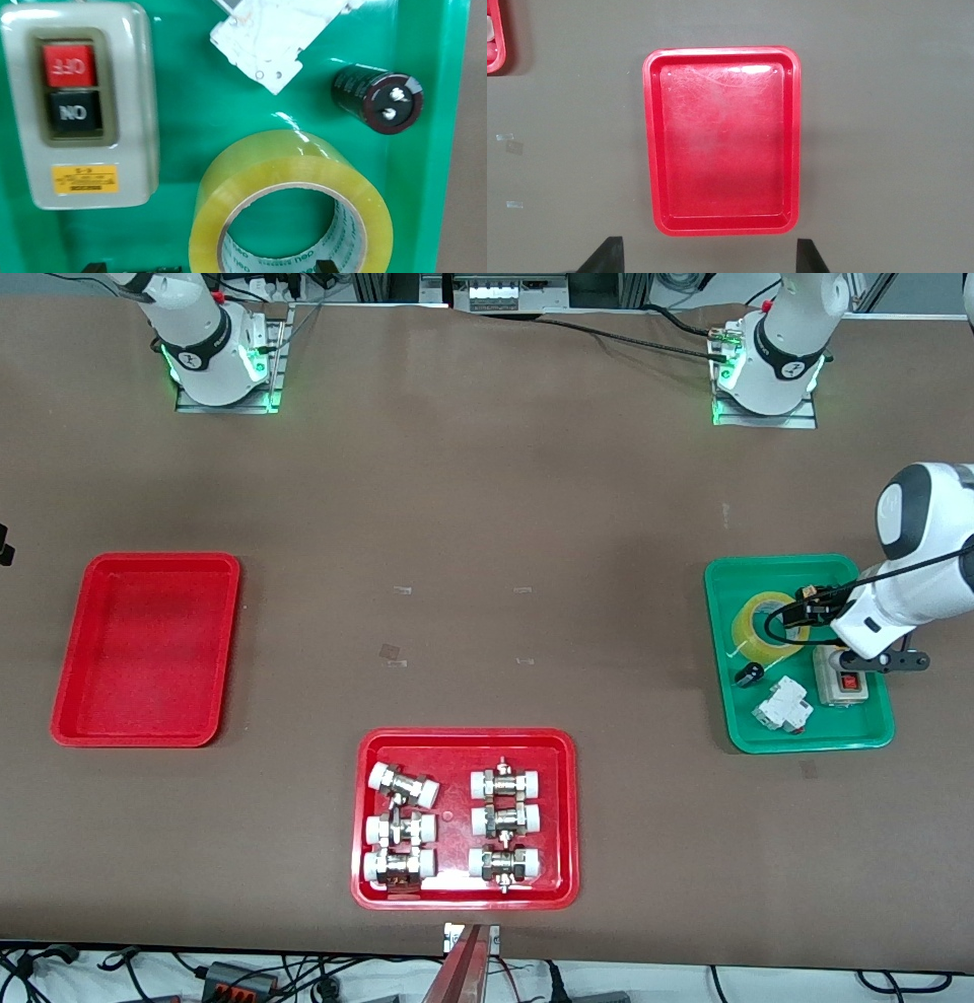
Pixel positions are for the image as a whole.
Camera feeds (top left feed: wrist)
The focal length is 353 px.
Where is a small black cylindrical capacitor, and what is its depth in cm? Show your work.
Position in the image: (378, 98)
Opposite edges: (370, 127), (382, 70)
Apparent size = sqrt((382 - 370)**2 + (127 - 70)**2) = 58 px
True size ~ 2.8 cm
Distance = focal length * true size / apparent size = 353 * 2.8 / 58 = 17.0 cm
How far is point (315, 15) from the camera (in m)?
0.168
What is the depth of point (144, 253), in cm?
23.9
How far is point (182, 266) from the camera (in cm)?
24.4
